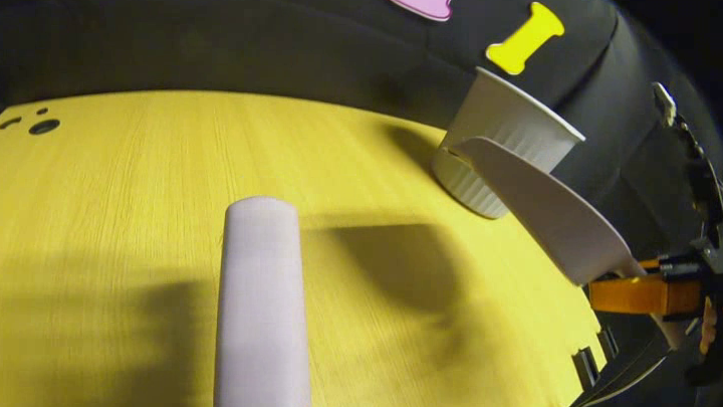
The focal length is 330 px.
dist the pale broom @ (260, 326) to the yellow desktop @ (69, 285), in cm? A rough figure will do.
21 centimetres.
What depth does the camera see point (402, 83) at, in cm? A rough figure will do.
68 centimetres.
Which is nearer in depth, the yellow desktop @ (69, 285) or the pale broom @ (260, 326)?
The pale broom.
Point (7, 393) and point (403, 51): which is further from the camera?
Point (403, 51).
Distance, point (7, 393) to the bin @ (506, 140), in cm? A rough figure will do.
68 centimetres.
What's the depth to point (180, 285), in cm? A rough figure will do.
23 centimetres.
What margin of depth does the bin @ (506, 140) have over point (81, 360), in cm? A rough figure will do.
34 centimetres.
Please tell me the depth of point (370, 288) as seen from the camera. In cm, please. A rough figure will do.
32 centimetres.
